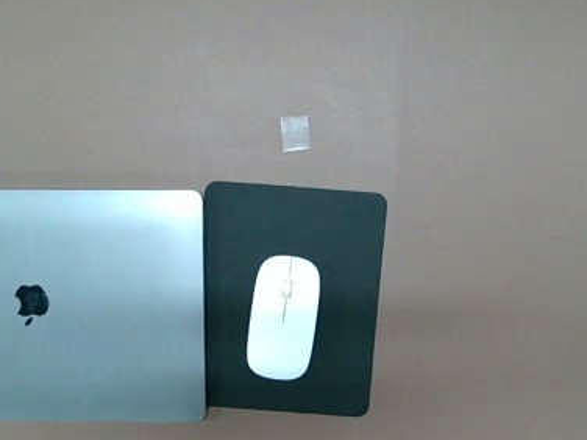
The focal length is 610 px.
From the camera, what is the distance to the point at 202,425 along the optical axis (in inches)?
21.66

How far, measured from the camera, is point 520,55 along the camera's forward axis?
533 millimetres

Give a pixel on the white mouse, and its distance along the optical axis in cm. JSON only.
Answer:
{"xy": [284, 315], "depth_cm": 52.5}

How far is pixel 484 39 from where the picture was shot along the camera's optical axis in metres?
0.532

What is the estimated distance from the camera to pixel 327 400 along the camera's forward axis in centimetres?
54.8

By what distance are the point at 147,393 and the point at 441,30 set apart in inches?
16.23

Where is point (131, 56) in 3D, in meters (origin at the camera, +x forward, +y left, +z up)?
(0.532, 0.140, 0.141)

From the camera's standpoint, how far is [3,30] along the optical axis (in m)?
0.530

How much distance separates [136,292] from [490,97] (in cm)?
35.5

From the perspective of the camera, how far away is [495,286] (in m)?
0.544

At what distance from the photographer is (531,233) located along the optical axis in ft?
1.778

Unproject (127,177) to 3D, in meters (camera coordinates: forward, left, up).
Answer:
(0.537, 0.147, 0.038)

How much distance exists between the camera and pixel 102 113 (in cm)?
53.4

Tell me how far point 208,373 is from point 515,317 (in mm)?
285

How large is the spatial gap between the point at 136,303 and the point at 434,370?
27.6cm
